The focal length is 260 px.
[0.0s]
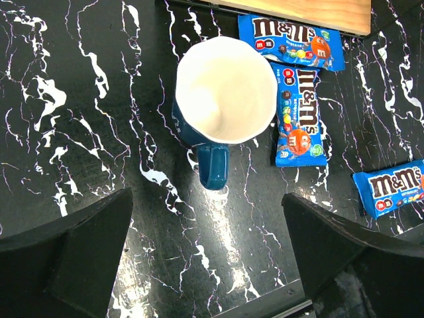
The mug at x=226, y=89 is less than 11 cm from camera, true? No.
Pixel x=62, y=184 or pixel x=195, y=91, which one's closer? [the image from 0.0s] Pixel x=195, y=91.
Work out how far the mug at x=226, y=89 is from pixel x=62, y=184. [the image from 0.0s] Around 19.5 cm.
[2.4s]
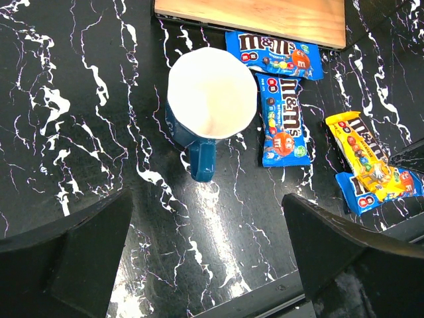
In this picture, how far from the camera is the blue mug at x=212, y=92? Around 23.1 cm.
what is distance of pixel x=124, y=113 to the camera Around 31.8 cm.
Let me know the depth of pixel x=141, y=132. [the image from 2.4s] Around 31.9 cm.
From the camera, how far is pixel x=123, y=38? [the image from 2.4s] Around 32.9 cm.
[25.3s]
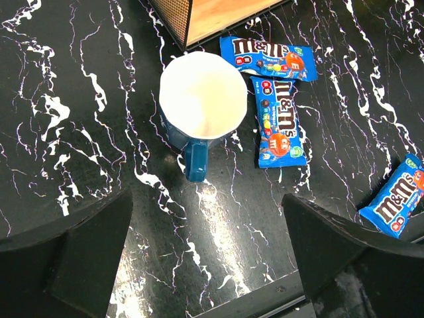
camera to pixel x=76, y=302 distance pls Around 8.5 cm.
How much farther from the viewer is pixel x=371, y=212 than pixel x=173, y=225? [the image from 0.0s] Around 4.6 cm.
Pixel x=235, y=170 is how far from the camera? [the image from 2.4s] Around 34.1 cm.
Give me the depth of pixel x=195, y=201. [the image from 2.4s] Around 32.3 cm.
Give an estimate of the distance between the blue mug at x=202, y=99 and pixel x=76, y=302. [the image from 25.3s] Around 19.6 cm.
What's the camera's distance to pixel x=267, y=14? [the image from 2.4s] Around 36.5 cm.
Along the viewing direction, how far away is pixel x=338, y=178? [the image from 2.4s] Around 37.2 cm.
